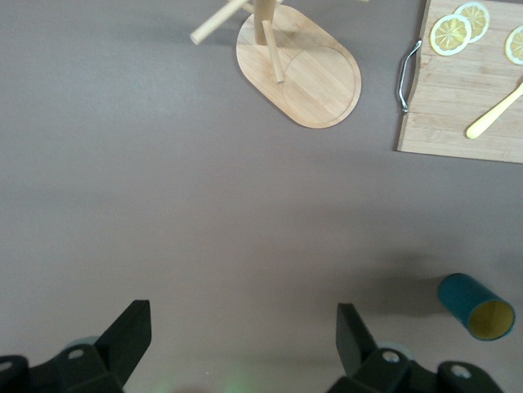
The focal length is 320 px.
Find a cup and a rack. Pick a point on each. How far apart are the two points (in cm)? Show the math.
Cup: pixel (476, 305), depth ~ 52.7 cm
Rack: pixel (301, 76), depth ~ 51.1 cm
Difference across the image ~ 47.9 cm
Depth difference = 52.7 - 51.1 = 1.6 cm
Distance = sqrt(difference across the image**2 + depth difference**2) = sqrt(47.9**2 + 1.6**2) = 47.9 cm
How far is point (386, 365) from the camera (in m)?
0.100
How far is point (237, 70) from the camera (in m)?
0.514
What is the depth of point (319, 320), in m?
0.632
